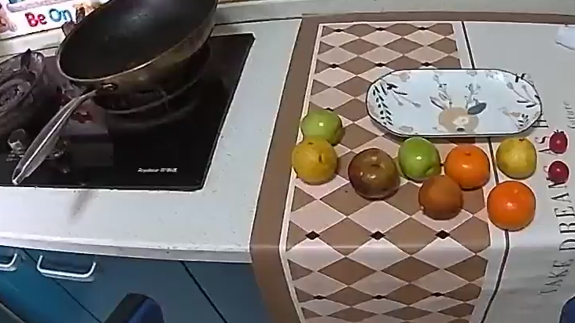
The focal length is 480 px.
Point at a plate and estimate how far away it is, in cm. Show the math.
Position in the image: (422, 100)
Endpoints: (366, 101), (541, 105)
Span in the image = sqrt((541 - 366)^2 + (105 - 101)^2) = 175 px
Real span ≈ 28.1 cm
Depth = focal length * real span / span in the image = 480 * 28.1 / 175 = 77.1 cm
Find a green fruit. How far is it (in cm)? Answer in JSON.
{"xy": [418, 154], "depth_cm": 64.7}
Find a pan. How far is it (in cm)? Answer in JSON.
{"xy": [138, 37], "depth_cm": 84.3}
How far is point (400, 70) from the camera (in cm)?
84.6
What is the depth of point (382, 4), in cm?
96.7
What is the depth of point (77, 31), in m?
0.78
